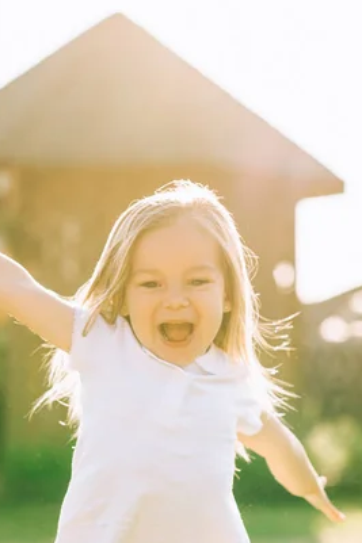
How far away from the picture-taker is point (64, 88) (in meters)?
15.3

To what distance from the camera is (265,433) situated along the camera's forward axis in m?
3.41

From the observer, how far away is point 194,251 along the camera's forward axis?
3.18m

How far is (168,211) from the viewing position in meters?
3.23

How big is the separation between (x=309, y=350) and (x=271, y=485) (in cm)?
322

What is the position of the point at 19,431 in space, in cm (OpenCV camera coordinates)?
(-166, 164, 1398)

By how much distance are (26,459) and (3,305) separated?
974cm

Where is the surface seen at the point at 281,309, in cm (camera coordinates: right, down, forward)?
(117, 44, 1596)

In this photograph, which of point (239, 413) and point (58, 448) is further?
point (58, 448)

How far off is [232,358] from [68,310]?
44 centimetres

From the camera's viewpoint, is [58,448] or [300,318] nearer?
[58,448]

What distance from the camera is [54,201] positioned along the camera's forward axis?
50.5 ft

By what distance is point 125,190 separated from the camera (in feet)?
50.0

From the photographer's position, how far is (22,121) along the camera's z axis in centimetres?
1504

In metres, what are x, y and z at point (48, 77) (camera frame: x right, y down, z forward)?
(-1.51, -2.21, 15.48)

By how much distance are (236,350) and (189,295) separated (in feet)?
0.99

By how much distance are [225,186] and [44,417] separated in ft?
10.8

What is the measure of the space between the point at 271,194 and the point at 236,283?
1279 centimetres

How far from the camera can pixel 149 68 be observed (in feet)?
50.1

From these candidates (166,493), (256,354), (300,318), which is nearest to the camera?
(166,493)

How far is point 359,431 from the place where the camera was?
1493cm

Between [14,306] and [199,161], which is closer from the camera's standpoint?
[14,306]

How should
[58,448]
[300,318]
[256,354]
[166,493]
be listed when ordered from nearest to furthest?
1. [166,493]
2. [256,354]
3. [58,448]
4. [300,318]
